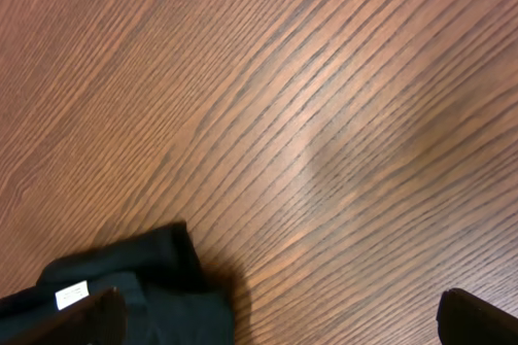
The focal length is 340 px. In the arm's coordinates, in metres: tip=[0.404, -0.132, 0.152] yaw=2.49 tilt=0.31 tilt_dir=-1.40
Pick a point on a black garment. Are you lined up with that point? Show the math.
Black garment: pixel (186, 319)
Going straight down, the gripper lands at: (333, 185)
Offset right in the image ≈ -0.114 m
Offset up in the image ≈ -0.117 m
Image right, in the arm's axes = (cos(yaw), sin(yaw)) = (cos(2.49), sin(2.49)) = (-0.795, 0.606)
Image up, in the arm's axes = (-sin(yaw), cos(yaw)) = (-0.606, -0.795)
Move = offset right × image right + offset up × image up = -0.114 × (-0.795, 0.606) + (-0.117) × (-0.606, -0.795) = (0.162, 0.024) m
Target = tip + move = (0.404, -0.132) + (0.162, 0.024) = (0.566, -0.108) m
Length of the move = √(0.162² + 0.024²) = 0.164 m
Lined up (within 0.02 m)? 0.164 ≥ 0.02, so no
